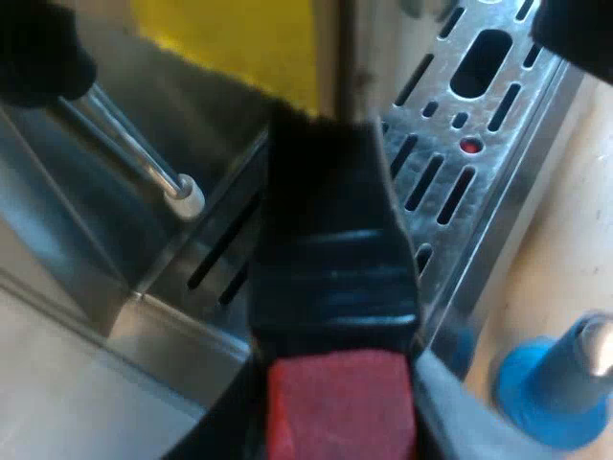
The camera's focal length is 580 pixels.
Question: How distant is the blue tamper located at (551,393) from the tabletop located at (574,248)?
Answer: 10.3 cm.

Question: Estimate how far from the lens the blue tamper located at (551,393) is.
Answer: 24.1 cm.

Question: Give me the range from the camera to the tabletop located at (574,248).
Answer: 31.4 cm.

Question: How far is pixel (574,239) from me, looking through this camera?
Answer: 31.7 cm.

